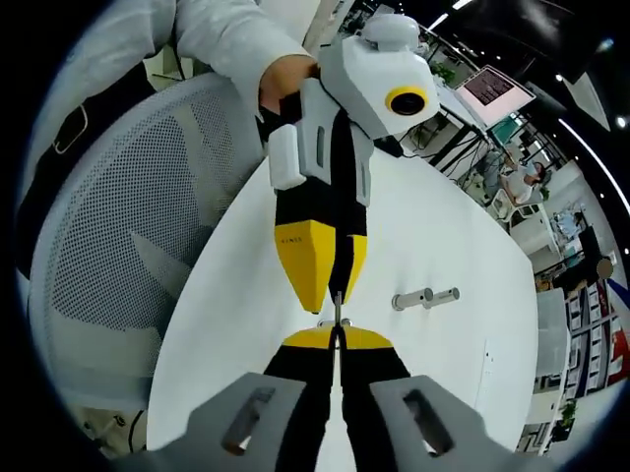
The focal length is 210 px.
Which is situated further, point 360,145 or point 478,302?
point 478,302

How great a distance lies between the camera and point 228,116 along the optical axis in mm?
218

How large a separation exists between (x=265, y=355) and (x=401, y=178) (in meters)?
0.42

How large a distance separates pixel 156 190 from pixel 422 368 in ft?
1.42

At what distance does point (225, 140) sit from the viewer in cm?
23.4

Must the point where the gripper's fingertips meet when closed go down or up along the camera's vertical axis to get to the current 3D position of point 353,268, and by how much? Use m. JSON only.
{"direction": "up", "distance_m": 0.041}

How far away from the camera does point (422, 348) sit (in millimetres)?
271

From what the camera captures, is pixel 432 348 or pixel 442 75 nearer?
pixel 432 348

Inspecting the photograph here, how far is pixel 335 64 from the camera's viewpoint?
0.09 meters

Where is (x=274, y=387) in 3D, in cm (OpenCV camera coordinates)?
(-1.7, 4.6, 4.9)

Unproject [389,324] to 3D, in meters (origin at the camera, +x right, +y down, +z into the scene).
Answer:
(0.086, 0.125, 0.270)

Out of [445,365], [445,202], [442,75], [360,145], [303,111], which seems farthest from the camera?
[442,75]

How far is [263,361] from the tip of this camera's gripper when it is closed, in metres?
0.13

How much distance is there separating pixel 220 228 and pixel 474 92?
880mm

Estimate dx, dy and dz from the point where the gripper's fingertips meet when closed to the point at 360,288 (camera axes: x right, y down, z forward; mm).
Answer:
(39, 10, 153)

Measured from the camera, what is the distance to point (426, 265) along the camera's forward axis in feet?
1.14

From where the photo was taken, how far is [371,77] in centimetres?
8.9

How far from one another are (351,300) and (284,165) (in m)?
0.21

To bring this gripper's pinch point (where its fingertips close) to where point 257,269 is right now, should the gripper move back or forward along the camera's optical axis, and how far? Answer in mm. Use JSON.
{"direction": "forward", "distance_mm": 111}

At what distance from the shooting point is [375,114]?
0.12m

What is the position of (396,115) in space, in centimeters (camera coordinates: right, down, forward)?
(4.5, -8.1, 11.7)

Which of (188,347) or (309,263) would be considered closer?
(309,263)

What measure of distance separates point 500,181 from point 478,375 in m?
2.13

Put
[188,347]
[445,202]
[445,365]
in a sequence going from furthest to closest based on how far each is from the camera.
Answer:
[445,202], [445,365], [188,347]

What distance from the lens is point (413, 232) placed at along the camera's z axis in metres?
0.37

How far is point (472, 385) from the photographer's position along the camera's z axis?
0.27m

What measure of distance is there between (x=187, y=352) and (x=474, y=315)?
51.1 cm
